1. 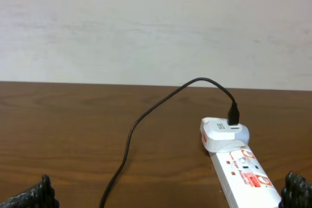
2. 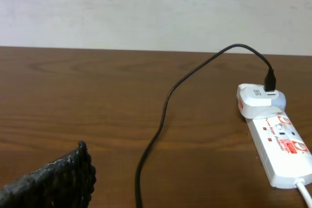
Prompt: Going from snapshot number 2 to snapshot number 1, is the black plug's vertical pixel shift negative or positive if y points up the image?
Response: negative

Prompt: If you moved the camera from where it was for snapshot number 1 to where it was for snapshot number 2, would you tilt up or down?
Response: down

